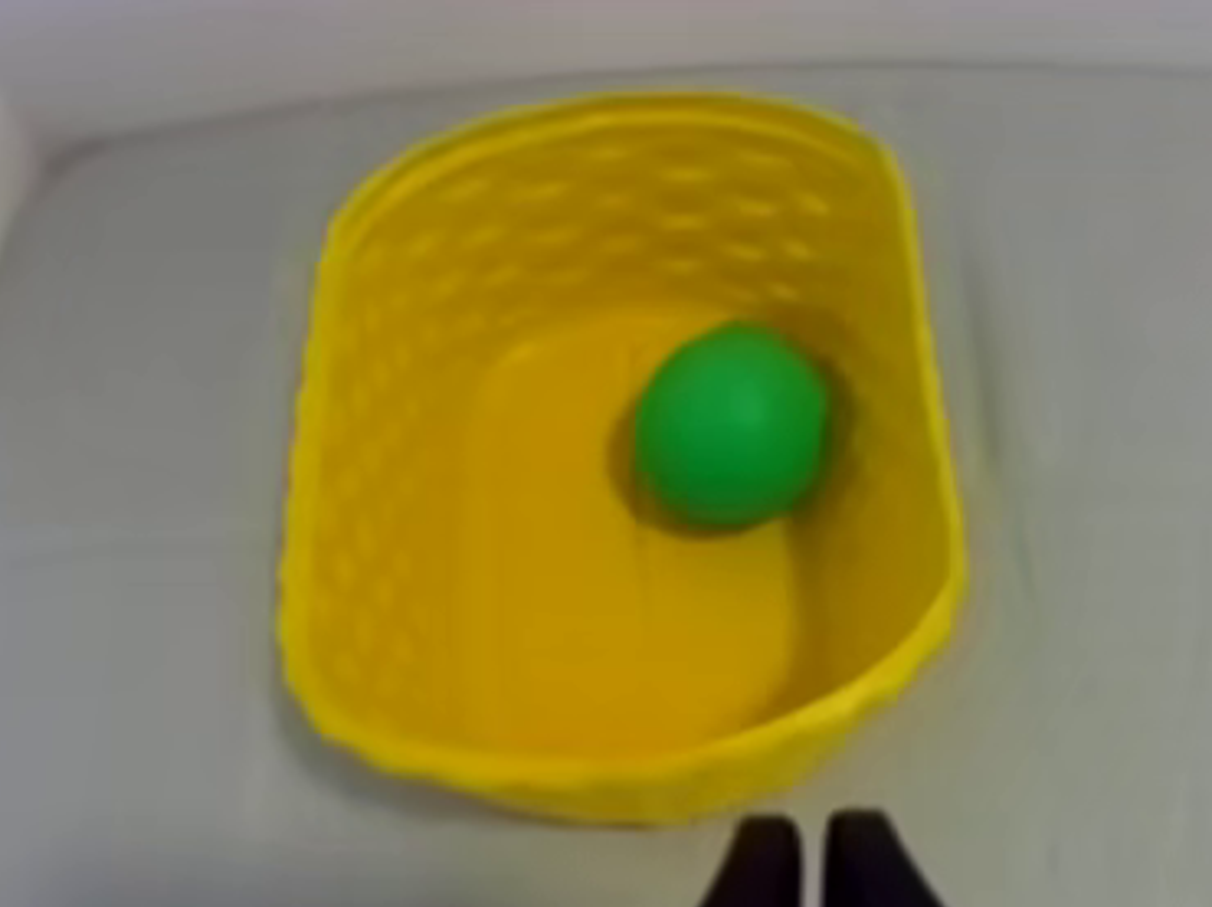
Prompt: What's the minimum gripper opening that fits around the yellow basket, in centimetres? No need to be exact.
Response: I'd estimate 19 centimeters.

